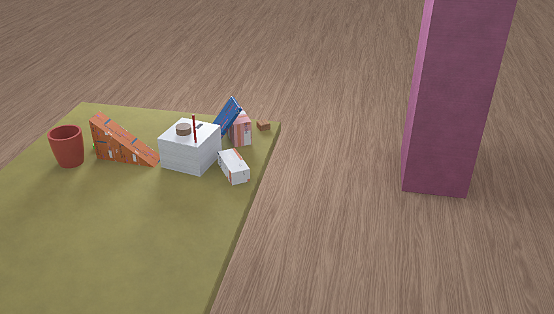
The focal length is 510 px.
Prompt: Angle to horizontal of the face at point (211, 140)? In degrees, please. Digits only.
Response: 89

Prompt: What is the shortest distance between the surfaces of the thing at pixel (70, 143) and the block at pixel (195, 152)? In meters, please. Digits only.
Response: 0.17

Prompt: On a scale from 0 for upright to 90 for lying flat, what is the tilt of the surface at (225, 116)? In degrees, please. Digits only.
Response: 38

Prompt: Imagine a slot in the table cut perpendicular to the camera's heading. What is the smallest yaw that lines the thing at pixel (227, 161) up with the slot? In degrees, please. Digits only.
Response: 66

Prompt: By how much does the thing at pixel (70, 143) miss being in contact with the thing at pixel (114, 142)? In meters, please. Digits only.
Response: 0.02

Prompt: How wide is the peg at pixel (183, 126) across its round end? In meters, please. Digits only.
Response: 0.03

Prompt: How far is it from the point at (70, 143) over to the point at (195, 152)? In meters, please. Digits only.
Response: 0.28

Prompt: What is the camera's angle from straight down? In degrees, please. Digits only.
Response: 58

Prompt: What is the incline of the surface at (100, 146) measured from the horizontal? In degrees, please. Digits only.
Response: 90

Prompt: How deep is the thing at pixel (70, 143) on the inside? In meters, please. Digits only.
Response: 0.07

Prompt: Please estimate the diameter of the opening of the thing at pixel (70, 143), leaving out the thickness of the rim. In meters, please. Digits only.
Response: 0.06

